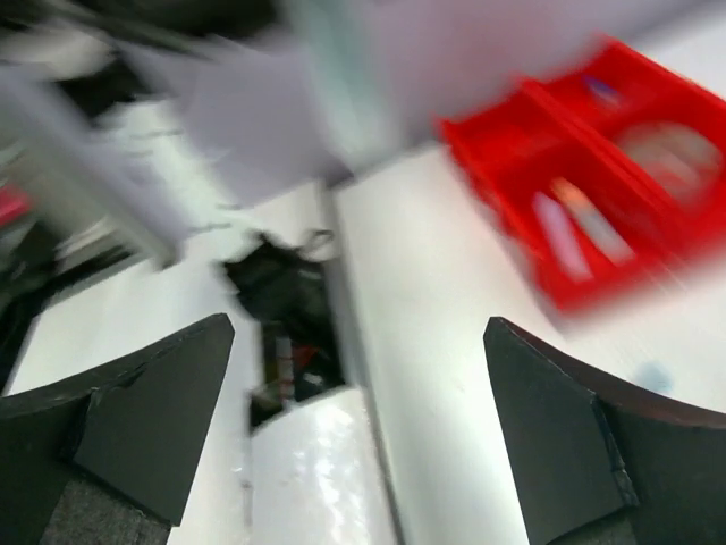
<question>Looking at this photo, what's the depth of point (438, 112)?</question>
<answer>Around 70.7 centimeters</answer>
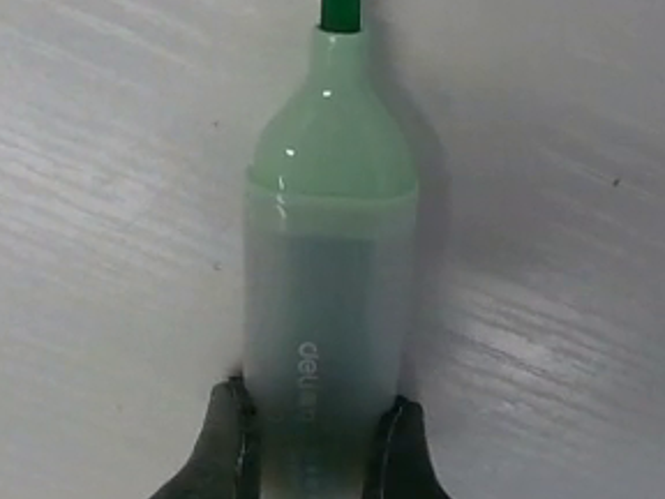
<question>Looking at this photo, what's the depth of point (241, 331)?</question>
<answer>Around 14.2 centimeters</answer>
